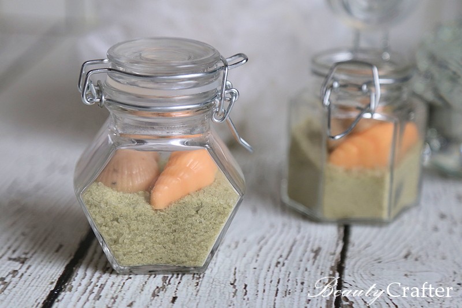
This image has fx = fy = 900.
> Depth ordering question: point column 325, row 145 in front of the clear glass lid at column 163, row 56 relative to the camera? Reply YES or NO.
NO
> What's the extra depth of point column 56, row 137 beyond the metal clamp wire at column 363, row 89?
11.1 cm
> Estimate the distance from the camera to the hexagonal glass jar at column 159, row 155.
35.9 cm
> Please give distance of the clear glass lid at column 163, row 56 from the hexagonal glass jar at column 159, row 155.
4.0 cm
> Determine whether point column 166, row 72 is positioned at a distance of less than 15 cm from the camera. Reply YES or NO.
NO
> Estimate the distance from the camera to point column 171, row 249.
36.8 cm
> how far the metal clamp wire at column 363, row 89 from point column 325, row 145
3.2 cm
